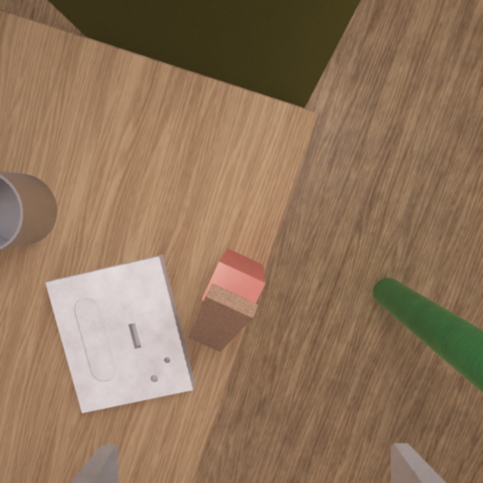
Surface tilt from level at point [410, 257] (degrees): 0
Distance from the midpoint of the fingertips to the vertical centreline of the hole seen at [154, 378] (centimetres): 20.9
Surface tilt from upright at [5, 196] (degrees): 90
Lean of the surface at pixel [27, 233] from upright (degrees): 0
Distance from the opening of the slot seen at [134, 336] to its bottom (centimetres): 1.2
